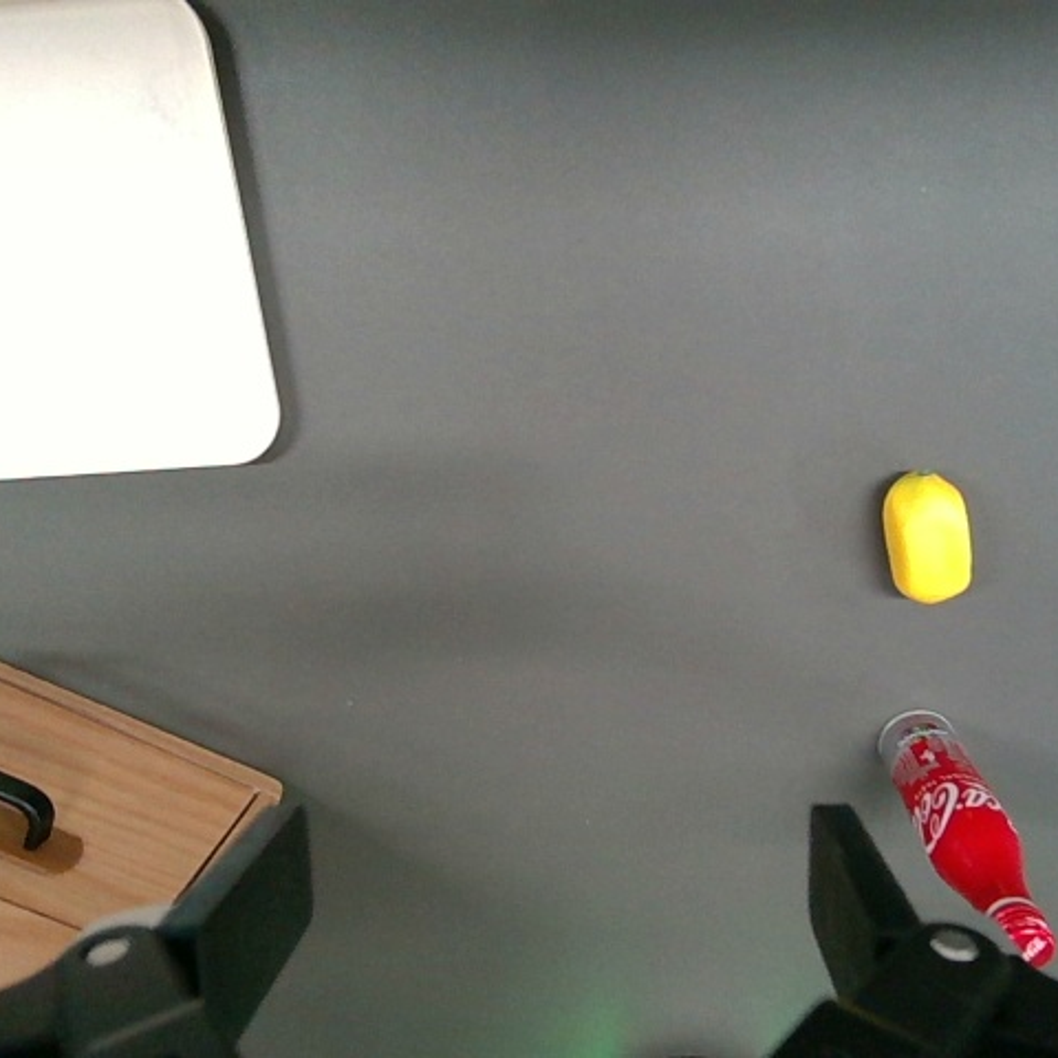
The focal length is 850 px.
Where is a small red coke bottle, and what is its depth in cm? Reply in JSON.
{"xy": [957, 814], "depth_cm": 47.4}
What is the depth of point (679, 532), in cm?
54.2
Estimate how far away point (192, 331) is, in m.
0.51
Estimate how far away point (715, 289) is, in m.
0.50
